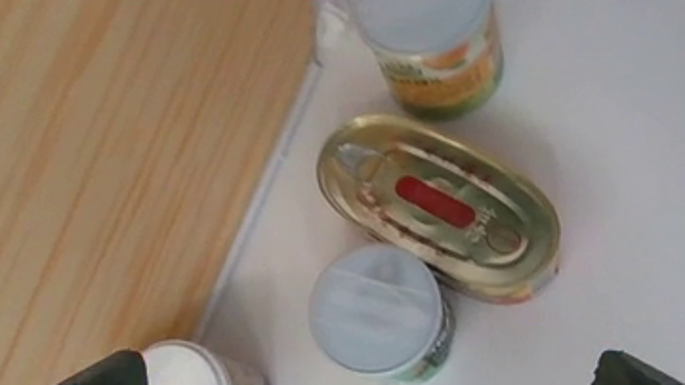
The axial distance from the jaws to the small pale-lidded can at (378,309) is 14.2 cm.
